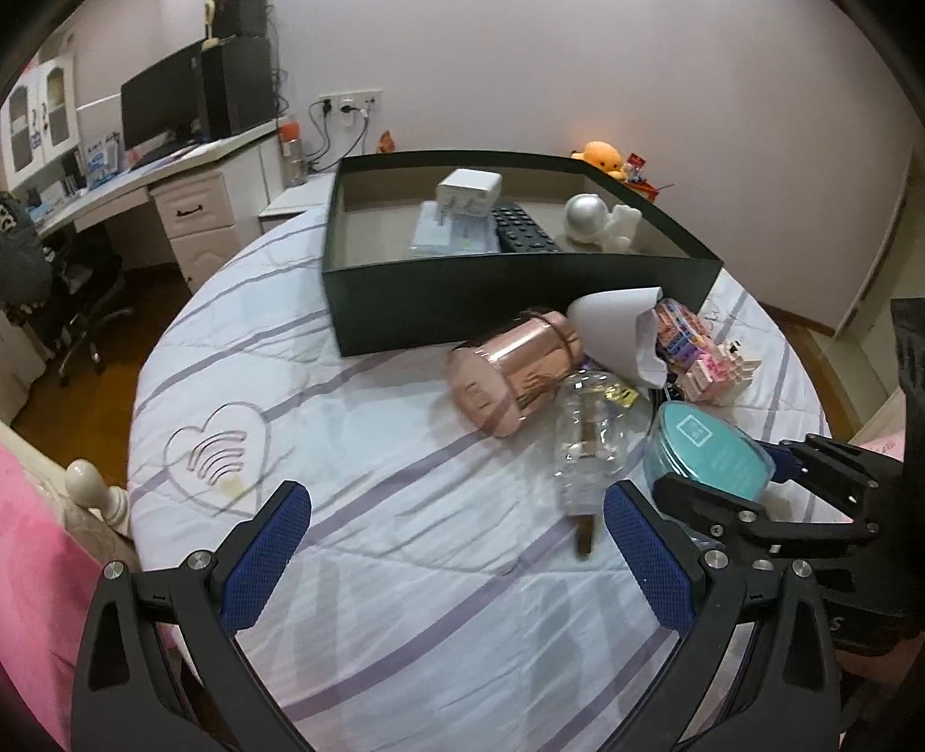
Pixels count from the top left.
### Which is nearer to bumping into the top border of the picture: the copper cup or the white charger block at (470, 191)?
The white charger block

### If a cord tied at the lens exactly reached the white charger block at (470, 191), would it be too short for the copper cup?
No

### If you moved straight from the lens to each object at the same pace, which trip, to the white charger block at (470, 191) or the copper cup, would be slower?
The white charger block

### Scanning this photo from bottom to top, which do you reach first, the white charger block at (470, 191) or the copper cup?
The copper cup

